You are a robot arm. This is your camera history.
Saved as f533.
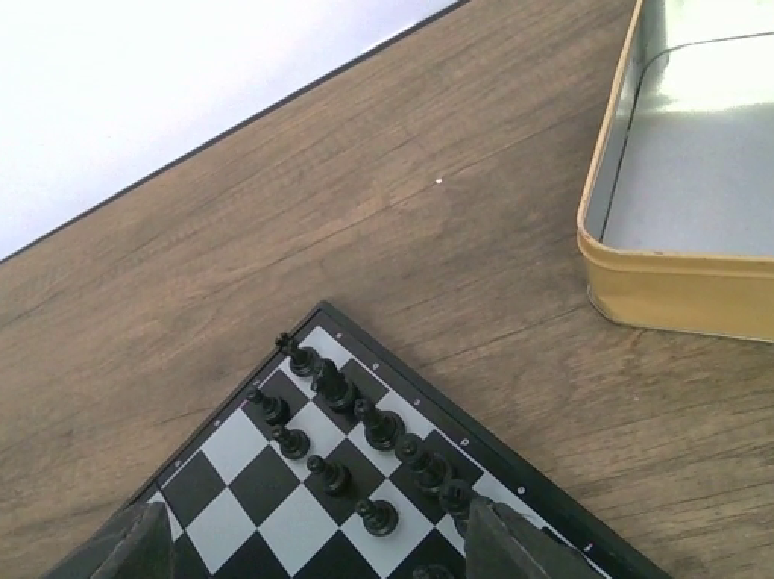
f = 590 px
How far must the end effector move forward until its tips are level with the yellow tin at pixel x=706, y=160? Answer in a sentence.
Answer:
Counting only the direction the gripper points, the yellow tin at pixel x=706, y=160 is ahead of the jaw tips by 23.7 cm.
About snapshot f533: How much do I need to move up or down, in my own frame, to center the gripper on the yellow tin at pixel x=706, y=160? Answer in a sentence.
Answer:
To line the gripper up with the yellow tin at pixel x=706, y=160 in its own frame, it must move 2.3 cm up.
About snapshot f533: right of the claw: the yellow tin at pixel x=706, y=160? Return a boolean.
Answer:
true
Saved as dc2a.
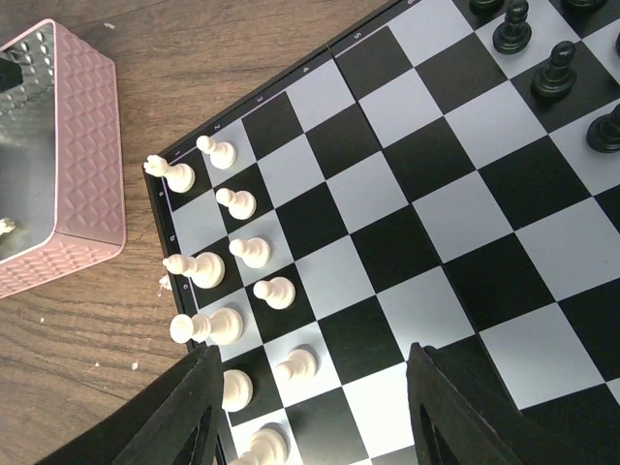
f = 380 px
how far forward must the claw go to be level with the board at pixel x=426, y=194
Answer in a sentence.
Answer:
The fingertips would draw level with the board at pixel x=426, y=194 after a forward move of 9.5 cm.
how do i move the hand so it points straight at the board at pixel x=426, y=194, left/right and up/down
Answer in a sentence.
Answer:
Lining the jaws up with the board at pixel x=426, y=194 requires a translation of 5.2 cm to the right and 1.4 cm up.
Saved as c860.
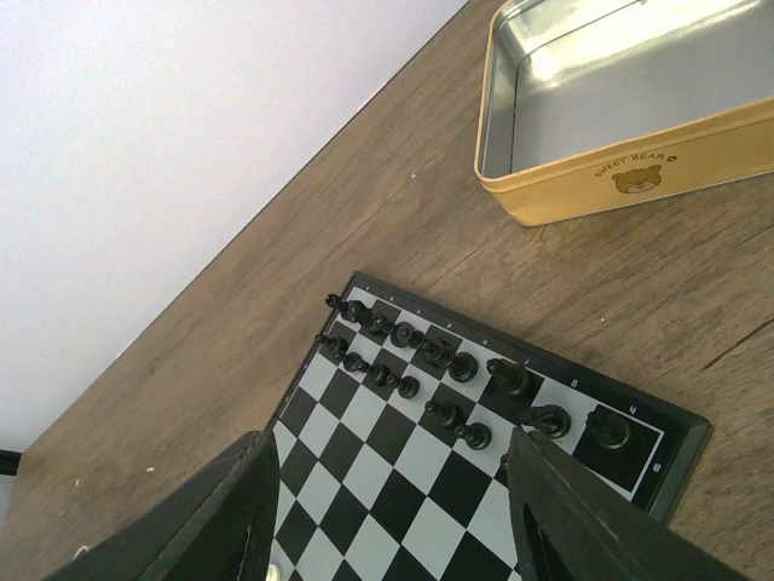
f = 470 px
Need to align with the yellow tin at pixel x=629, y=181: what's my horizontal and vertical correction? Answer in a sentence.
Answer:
To point right at the yellow tin at pixel x=629, y=181, I need to shift 14.2 cm to the right and 1.2 cm up.
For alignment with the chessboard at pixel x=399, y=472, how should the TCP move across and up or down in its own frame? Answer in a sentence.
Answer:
Aiming the tool tip at the chessboard at pixel x=399, y=472 without moving forward requires 0.6 cm to the right and 16.1 cm down.
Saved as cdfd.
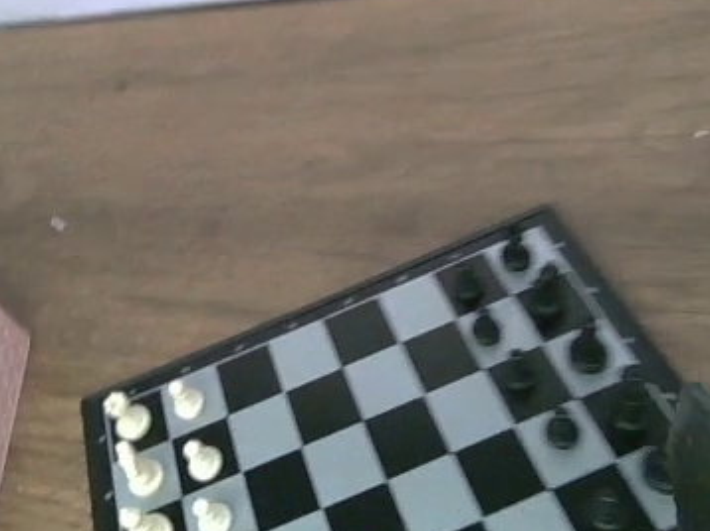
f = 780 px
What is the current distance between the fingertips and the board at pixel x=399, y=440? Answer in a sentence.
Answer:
The distance from the fingertips to the board at pixel x=399, y=440 is 29.0 cm.
